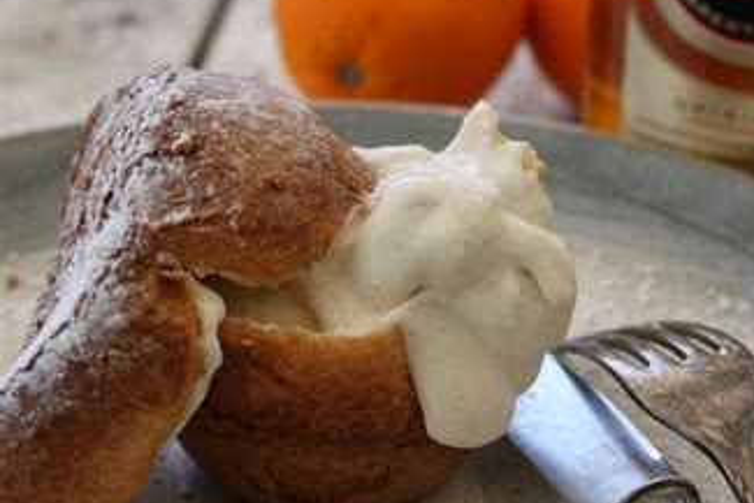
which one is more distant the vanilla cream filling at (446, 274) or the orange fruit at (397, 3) the orange fruit
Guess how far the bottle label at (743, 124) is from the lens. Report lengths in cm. 53.2 cm
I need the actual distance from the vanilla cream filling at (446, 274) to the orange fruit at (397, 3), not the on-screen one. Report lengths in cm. 18.5 cm
